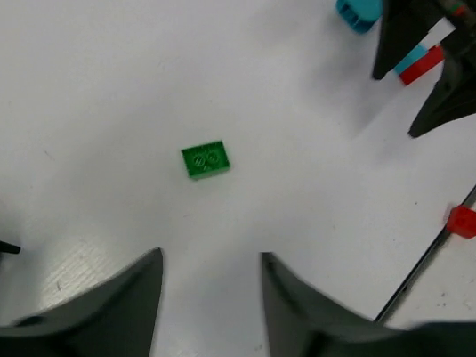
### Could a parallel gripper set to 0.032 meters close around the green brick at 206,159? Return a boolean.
False

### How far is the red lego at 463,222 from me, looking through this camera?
44.0 centimeters.

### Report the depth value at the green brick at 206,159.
38.9 centimeters.

